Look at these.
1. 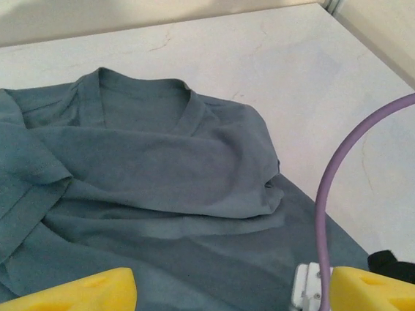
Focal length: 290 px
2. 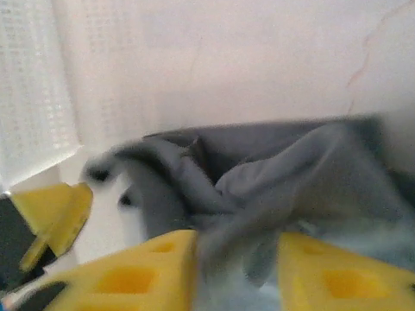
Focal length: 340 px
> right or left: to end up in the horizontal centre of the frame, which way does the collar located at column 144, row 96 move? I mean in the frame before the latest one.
right
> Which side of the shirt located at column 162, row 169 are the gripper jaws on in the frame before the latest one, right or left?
right
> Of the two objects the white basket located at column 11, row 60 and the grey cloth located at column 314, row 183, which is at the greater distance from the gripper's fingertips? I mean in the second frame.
the white basket
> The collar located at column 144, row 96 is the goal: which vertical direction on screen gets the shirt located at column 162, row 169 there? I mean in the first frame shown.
up
